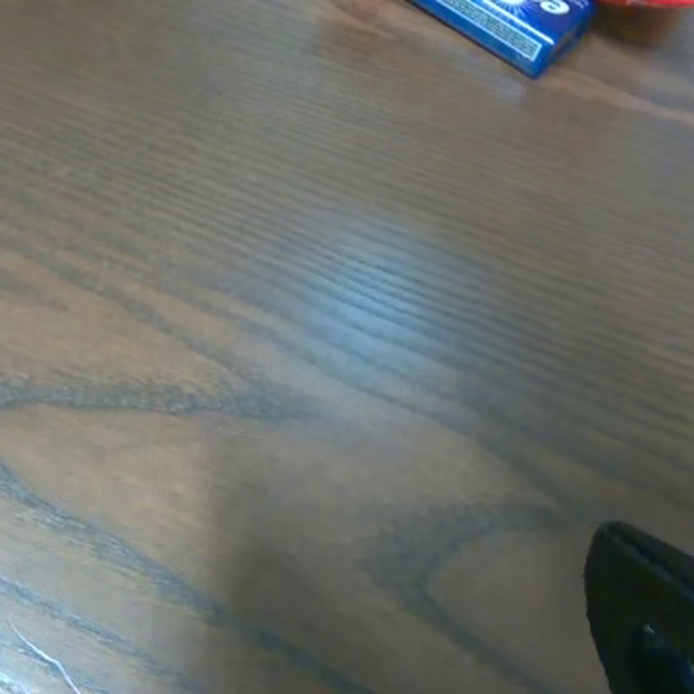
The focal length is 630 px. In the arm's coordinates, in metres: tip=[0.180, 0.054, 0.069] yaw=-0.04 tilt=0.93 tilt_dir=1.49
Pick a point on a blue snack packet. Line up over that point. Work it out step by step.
Blue snack packet: pixel (525, 29)
Where the gripper would land: (256, 621)
Gap right in the picture ≈ 0.105 m
Gap up in the picture ≈ 0.222 m
Picture right, in the arm's axes = (cos(yaw), sin(yaw)) = (cos(-0.04), sin(-0.04)) = (0.999, -0.040)
Picture up, in the arm's axes = (-sin(yaw), cos(yaw)) = (0.040, 0.999)
Move = gap right · picture right + gap up · picture up = 0.105 · (0.999, -0.040) + 0.222 · (0.040, 0.999) = (0.114, 0.218) m
Target = tip + move = (0.180, 0.054) + (0.114, 0.218) = (0.294, 0.272) m
Length of the move = √(0.114² + 0.218²) = 0.246 m
Lined up before the move (within 0.02 m)? 0.246 ≥ 0.02, so no
